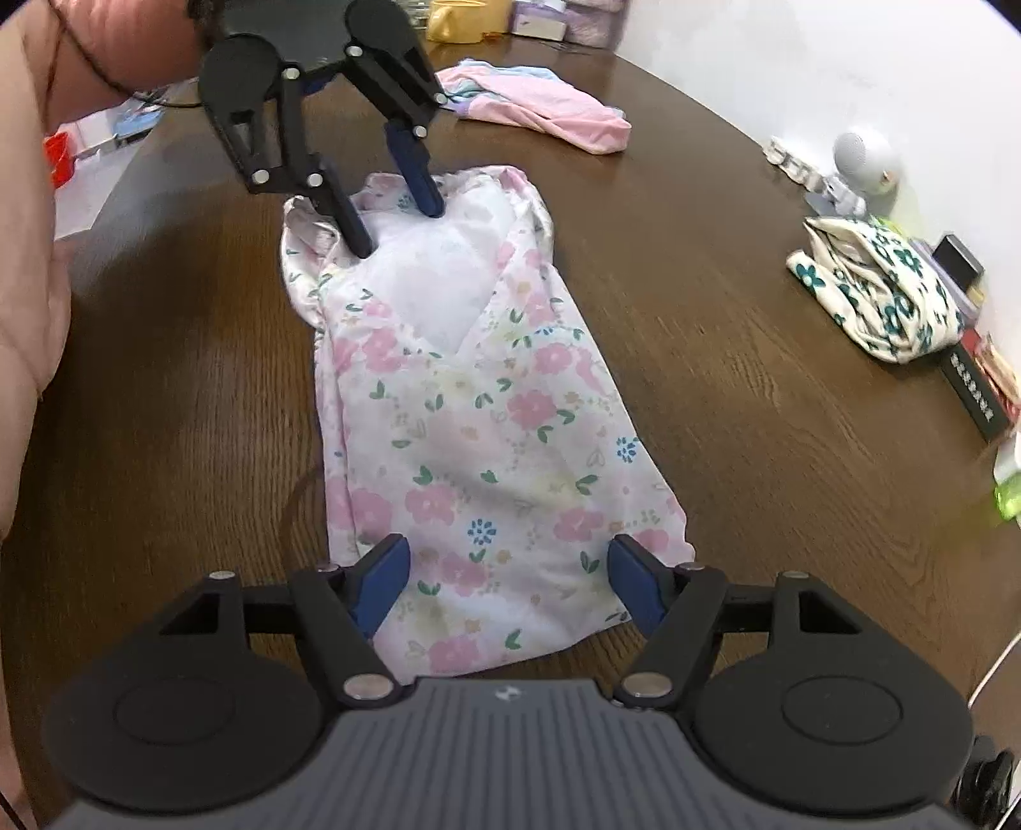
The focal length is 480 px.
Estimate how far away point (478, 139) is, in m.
0.363
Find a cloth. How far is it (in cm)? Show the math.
Position in the image: (476, 424)
Endpoints: (324, 471), (597, 347)
Size in the image = √((597 - 324)² + (471 - 347)²) = 300 px
Physical size ≈ 12.2 cm
Depth = focal length × physical size / size in the image = 480 × 12.2 / 300 = 19.5 cm
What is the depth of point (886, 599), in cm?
18.4
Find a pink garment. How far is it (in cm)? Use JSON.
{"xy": [544, 105], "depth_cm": 37.6}
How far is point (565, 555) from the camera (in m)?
0.161
